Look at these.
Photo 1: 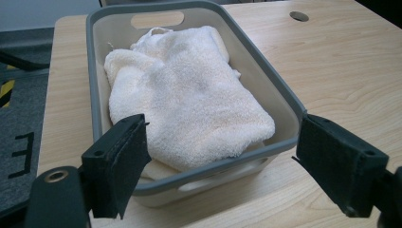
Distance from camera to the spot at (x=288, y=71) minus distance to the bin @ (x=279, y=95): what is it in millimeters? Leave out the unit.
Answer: 147
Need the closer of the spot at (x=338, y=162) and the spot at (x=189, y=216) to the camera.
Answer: spot at (x=338, y=162)
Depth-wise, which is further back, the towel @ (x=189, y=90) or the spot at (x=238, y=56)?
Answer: spot at (x=238, y=56)
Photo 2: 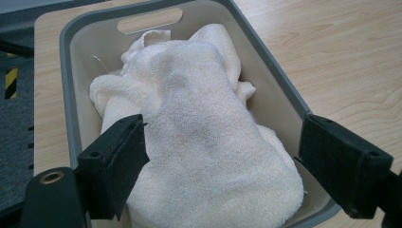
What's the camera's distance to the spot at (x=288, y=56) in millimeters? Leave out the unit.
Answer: 324
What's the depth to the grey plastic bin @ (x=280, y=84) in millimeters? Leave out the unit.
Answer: 201
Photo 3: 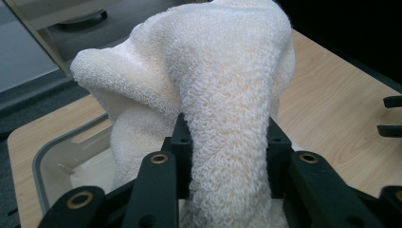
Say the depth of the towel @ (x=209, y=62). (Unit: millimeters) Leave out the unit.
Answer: 88
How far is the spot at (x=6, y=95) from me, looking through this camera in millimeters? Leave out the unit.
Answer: 1258
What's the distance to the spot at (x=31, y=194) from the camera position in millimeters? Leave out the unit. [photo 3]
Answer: 381
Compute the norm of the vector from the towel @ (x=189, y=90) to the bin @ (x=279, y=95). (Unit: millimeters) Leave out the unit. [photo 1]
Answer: 103
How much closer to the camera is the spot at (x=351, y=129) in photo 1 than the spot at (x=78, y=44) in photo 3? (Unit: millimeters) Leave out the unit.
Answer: 1256
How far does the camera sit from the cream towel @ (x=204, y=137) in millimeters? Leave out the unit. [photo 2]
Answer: 153
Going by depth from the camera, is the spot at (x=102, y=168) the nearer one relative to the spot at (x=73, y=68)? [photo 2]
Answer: Yes
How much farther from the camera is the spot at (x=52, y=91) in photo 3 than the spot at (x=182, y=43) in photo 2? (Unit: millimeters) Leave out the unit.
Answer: 1108
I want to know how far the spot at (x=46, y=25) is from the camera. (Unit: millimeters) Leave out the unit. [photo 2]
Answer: 343
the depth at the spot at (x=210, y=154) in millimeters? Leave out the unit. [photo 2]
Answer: 147
